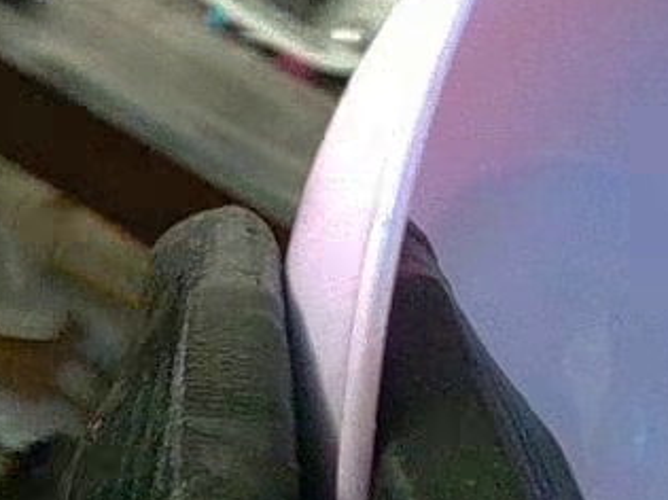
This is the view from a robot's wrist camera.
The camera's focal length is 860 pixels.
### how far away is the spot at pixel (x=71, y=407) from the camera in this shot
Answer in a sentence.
The spot at pixel (x=71, y=407) has a depth from the camera of 37.8 inches.

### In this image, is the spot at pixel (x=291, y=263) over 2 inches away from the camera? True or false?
true

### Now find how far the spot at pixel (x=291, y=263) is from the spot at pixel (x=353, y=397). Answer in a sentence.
In the real scene, the spot at pixel (x=353, y=397) and the spot at pixel (x=291, y=263) are separated by 1.1 inches, point to point.

